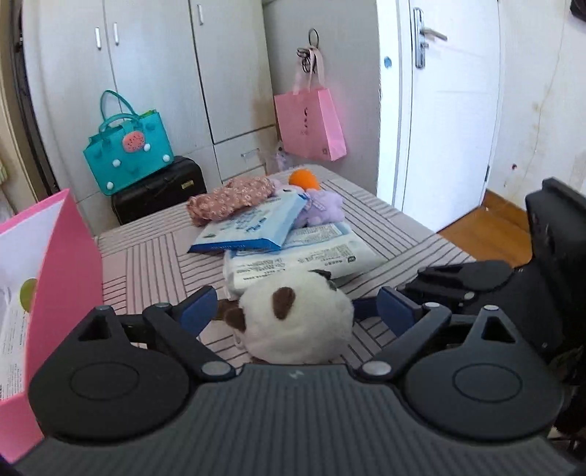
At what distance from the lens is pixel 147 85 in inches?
33.11

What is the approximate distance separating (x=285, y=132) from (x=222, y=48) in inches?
18.52

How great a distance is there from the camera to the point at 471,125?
101.9 centimetres

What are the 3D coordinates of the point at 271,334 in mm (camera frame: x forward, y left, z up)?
(158, 15, -66)

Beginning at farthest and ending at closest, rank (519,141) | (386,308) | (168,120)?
(519,141), (168,120), (386,308)

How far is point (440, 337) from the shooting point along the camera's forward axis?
7.9cm

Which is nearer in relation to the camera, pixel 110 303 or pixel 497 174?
pixel 110 303

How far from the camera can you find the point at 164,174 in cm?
87.0

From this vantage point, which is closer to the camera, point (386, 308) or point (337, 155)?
point (386, 308)

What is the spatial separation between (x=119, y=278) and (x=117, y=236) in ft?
0.344

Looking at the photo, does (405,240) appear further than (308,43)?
No

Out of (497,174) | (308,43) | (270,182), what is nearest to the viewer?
(270,182)

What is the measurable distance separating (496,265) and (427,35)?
897 mm

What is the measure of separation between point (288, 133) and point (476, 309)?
1.055m

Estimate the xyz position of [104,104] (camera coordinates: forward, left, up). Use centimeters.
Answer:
(76.0, 71.2, 45.6)

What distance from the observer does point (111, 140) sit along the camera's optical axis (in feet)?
2.308

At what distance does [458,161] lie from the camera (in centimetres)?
108.8

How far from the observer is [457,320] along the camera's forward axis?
3.33 inches

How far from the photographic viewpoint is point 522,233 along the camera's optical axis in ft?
3.916

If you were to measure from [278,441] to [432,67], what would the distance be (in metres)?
1.053

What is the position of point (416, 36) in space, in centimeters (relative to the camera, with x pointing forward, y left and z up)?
(65.5, -38.8, 60.8)

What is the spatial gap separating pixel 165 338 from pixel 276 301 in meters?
0.095

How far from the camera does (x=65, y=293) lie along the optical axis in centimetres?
15.3
